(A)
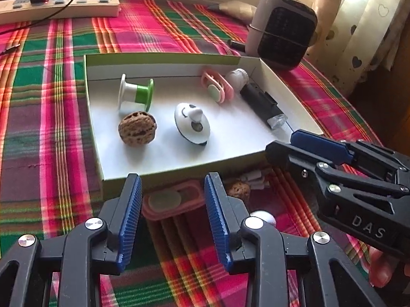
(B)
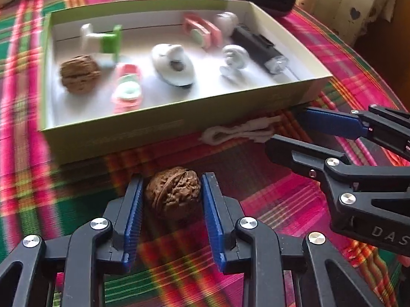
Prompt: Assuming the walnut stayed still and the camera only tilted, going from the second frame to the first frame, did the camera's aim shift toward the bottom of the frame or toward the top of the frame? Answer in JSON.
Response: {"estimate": "toward the bottom of the frame"}

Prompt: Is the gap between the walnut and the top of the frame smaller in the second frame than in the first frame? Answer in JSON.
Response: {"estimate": "no"}

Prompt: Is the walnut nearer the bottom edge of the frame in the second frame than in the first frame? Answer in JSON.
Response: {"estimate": "yes"}

